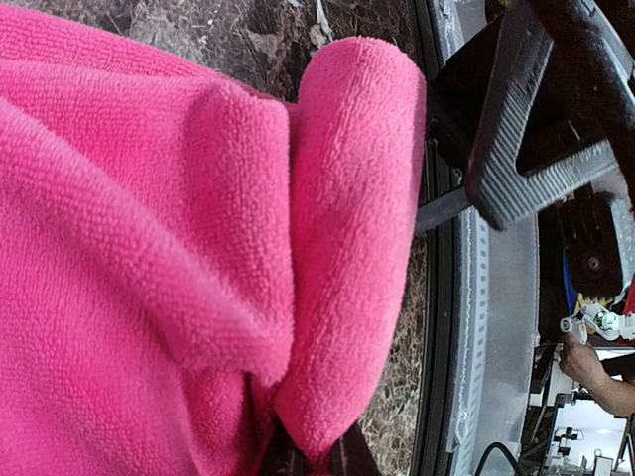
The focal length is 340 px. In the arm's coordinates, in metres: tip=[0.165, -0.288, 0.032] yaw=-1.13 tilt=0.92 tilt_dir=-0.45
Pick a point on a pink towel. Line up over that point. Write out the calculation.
Pink towel: pixel (205, 233)
Where the gripper would land: (274, 402)
Offset right in the picture ~ -0.032 m
Offset up in the picture ~ 0.054 m
Picture right, in the arm's axes = (cos(yaw), sin(yaw)) = (cos(-1.13), sin(-1.13)) = (0.427, -0.904)
Picture up, in the arm's axes = (-sin(yaw), cos(yaw)) = (0.904, 0.427)
Move = offset right * picture right + offset up * picture up = -0.032 * (0.427, -0.904) + 0.054 * (0.904, 0.427) = (0.035, 0.052) m
Target = tip + move = (0.165, -0.288) + (0.035, 0.052) = (0.200, -0.236) m
Length of the move = sqrt(0.035**2 + 0.052**2) = 0.063 m
Lined up before moving (within 0.02 m)? 0.063 >= 0.02, so no
